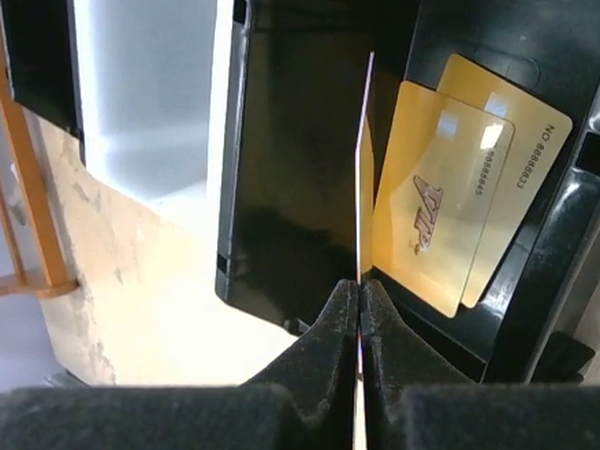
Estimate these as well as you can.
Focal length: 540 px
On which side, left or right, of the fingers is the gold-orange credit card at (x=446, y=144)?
Right
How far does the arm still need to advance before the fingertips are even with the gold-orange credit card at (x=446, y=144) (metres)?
0.074 metres
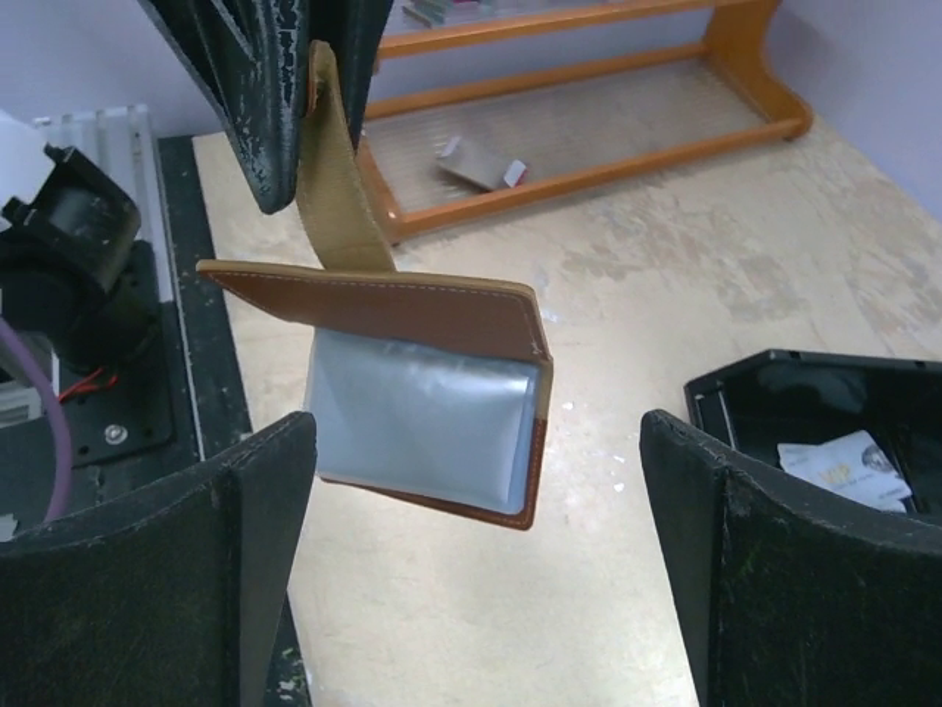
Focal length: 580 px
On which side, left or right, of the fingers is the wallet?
Left
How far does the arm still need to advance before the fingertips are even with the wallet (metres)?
0.035 metres
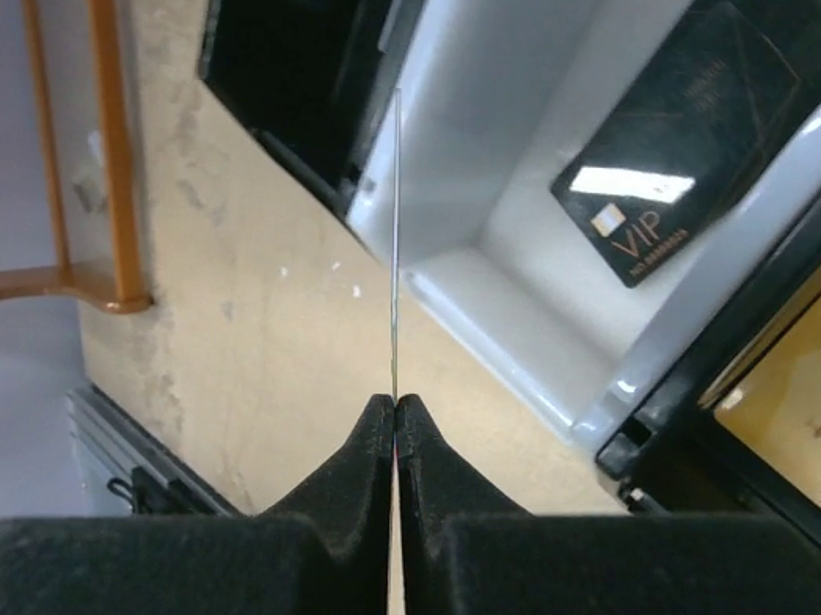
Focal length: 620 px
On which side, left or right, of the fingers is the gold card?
Right
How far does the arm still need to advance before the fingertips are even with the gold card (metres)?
0.025 metres
